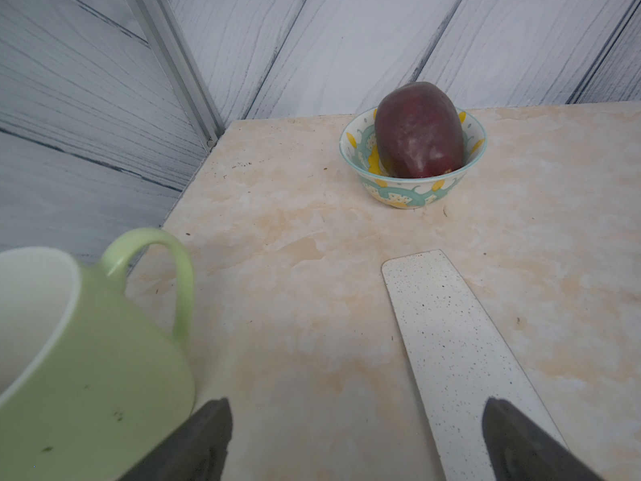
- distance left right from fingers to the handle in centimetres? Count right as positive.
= -10
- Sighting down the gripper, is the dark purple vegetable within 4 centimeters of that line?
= No.
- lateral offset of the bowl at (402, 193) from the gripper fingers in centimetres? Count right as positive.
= 4
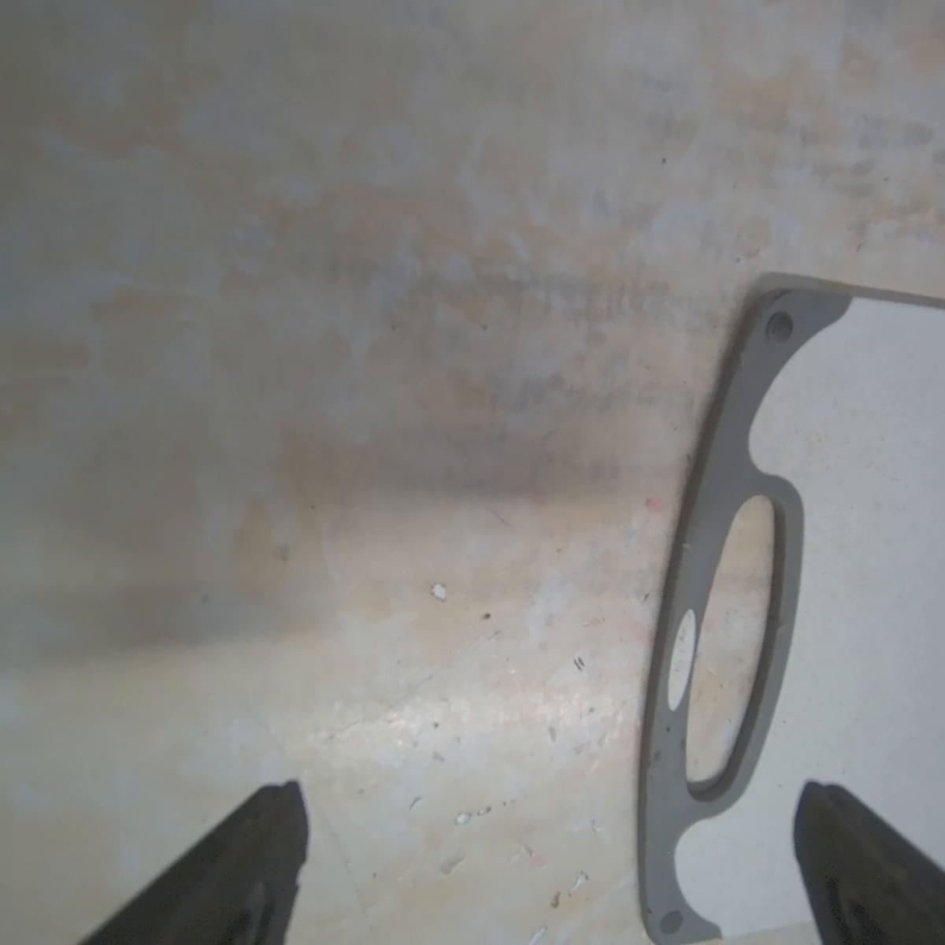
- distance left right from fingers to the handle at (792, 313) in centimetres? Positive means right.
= 7
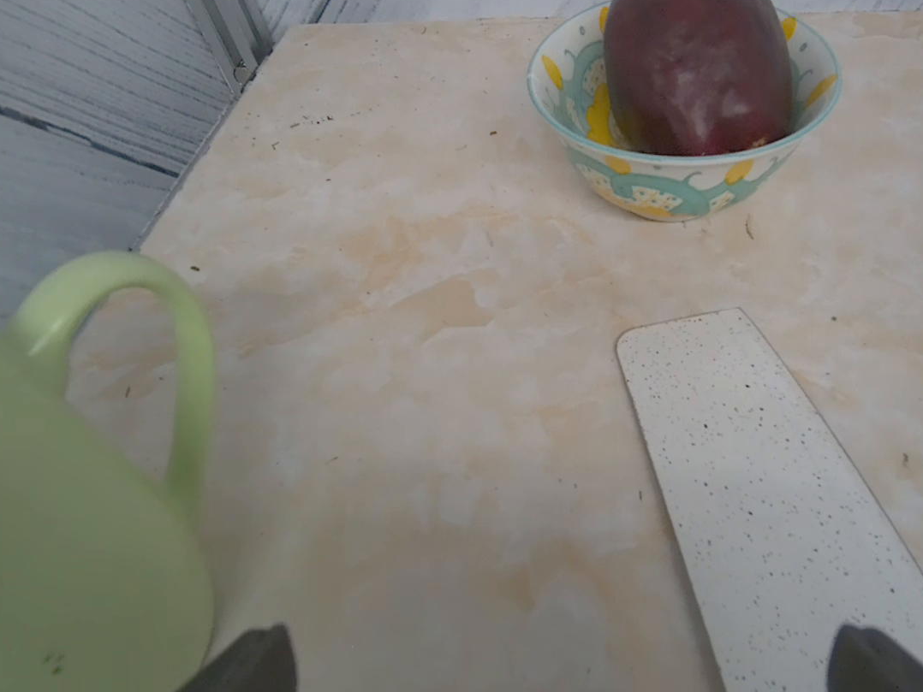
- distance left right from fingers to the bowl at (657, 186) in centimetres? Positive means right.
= 4
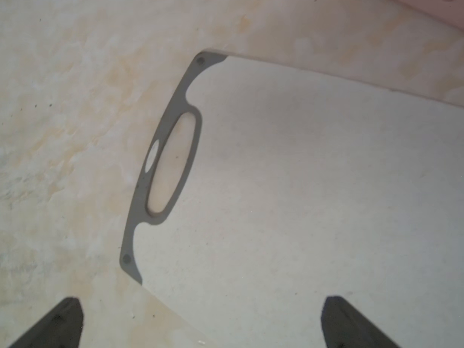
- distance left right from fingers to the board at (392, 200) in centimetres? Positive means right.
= 13
